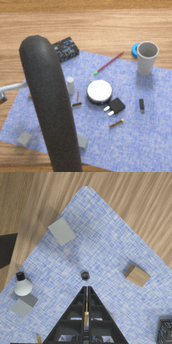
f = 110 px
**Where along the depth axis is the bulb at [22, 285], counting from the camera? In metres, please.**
0.212 m

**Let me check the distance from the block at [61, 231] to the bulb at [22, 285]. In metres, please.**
0.126 m

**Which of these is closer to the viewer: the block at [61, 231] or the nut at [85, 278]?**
the block

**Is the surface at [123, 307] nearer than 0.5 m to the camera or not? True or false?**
true

